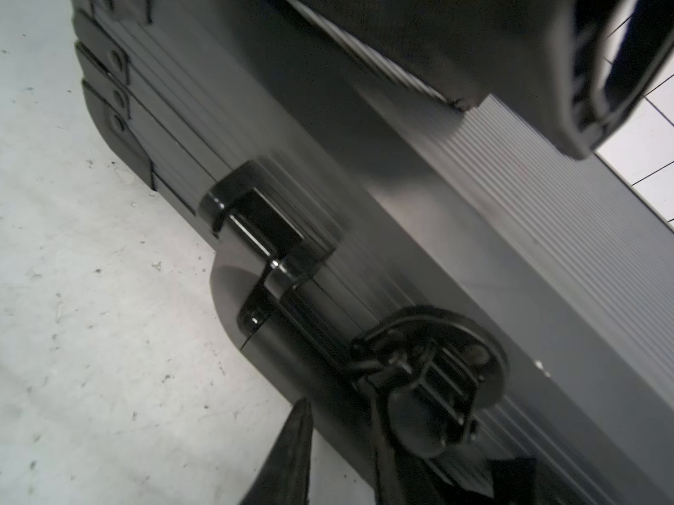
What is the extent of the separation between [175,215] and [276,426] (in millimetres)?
103

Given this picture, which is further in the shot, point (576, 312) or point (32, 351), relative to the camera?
point (32, 351)

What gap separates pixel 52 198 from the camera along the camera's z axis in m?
0.122

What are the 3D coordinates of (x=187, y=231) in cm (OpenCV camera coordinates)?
(-7.3, -1.0, 14.1)

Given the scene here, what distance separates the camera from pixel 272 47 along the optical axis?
0.220 ft

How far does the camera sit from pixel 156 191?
14.3cm

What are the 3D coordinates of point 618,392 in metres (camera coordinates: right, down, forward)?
(0.066, 0.030, 0.064)

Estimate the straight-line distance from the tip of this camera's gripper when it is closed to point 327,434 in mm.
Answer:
20

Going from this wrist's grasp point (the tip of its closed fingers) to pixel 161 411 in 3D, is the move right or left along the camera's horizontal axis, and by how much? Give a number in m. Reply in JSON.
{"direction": "left", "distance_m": 0.066}

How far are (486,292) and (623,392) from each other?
3.9 cm

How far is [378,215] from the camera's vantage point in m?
0.067

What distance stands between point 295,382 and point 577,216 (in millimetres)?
119

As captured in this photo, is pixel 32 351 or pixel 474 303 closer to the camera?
pixel 474 303

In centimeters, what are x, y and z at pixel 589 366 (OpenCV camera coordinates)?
(5.9, 2.5, 6.4)

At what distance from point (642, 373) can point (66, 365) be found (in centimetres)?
17.0

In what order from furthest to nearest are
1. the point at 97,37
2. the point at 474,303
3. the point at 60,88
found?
the point at 60,88 > the point at 97,37 > the point at 474,303

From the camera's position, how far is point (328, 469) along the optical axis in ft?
0.385

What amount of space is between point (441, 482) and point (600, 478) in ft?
0.155

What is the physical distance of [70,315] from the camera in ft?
0.348

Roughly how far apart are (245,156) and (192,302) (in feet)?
0.241

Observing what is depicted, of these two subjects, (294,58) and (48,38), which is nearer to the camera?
(294,58)

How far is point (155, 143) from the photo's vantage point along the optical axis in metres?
0.111

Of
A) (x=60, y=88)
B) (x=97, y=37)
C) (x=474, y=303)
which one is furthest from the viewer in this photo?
(x=60, y=88)

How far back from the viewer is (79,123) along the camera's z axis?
0.144 metres

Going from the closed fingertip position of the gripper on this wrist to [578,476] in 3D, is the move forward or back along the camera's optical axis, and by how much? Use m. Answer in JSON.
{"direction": "back", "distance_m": 0.027}

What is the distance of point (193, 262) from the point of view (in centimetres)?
13.5

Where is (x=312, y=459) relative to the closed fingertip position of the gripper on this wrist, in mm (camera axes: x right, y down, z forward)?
(-13, 29, 21)
